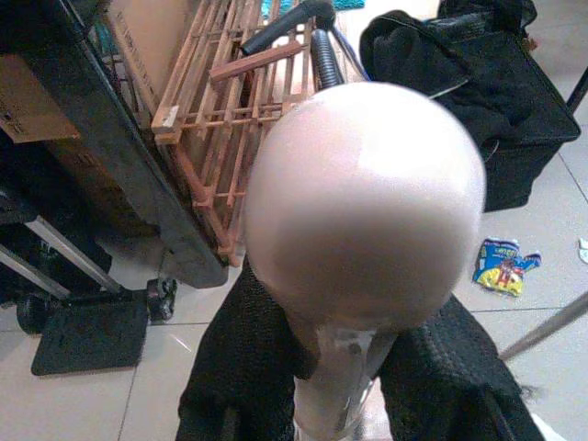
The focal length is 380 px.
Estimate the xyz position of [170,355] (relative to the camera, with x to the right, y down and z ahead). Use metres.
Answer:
(-0.286, 0.307, 0.857)

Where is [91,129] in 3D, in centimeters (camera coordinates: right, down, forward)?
(-29.7, -13.6, 54.3)

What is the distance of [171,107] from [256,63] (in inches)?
6.43

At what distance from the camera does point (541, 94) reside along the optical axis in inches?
33.01

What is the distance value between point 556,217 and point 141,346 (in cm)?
103.4

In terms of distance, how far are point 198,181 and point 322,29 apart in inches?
16.60

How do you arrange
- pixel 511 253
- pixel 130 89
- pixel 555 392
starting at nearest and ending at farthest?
pixel 130 89, pixel 555 392, pixel 511 253

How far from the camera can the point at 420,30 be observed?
32.51 inches

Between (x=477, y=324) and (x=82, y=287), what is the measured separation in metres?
1.002

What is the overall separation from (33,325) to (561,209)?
1320mm

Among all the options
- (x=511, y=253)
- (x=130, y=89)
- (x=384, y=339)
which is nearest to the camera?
(x=384, y=339)

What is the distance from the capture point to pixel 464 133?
0.213ft

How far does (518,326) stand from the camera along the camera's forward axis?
0.781 m

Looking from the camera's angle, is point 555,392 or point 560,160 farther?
point 560,160

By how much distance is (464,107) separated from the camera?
0.748m

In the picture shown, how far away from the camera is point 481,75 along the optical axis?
80.1cm

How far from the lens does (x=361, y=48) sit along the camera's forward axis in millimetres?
890

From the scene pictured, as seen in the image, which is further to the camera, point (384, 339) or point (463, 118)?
point (463, 118)

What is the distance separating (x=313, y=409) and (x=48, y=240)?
751 mm

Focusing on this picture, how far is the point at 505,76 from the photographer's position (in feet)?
2.754

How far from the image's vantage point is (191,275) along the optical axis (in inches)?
35.62

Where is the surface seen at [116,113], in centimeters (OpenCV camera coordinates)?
(-25.3, -15.4, 52.6)

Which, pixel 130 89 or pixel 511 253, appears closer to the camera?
pixel 130 89
